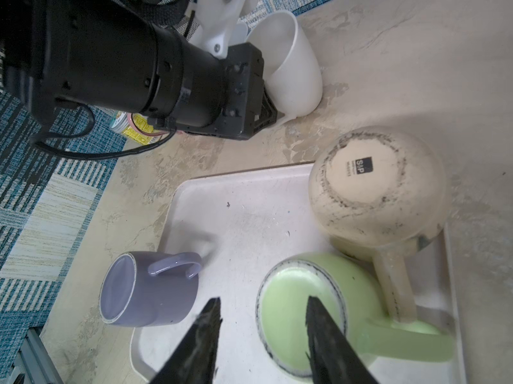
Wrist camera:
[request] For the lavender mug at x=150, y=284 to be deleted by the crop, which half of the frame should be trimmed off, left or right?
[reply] Left.
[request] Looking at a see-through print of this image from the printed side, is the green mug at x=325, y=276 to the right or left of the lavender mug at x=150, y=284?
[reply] Right.
